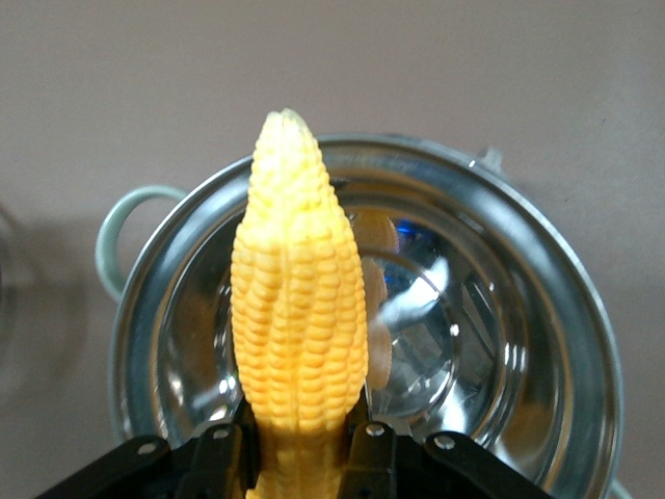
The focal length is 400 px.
Query: Range to point column 242, row 138?
Result: Its depth is about 326 mm.
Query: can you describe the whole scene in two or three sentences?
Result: a black gripper at the bottom of the view holds an ear of yellow corn with its narrow tip pointing up. behind it is a round, shiny metal pot or bowl with a pale green handle on the left, sitting on a plain greyish-brown surface. the inside of the metal is full of reflections, and there's a soft shadow off to the left.
Query: Measure how far point column 242, row 138 and point column 309, row 180 are from each other.
Result: My estimate is 234 mm.
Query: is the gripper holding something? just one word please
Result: yes
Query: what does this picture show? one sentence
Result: a black gripper is holding an ear of yellow corn in front of a shiny metal pot or bowl with a pale green handle.
Query: Is it the corn @ column 299, row 313 or point column 312, row 110 that's closer to the camera?
Result: The corn @ column 299, row 313 is nearer the lens.
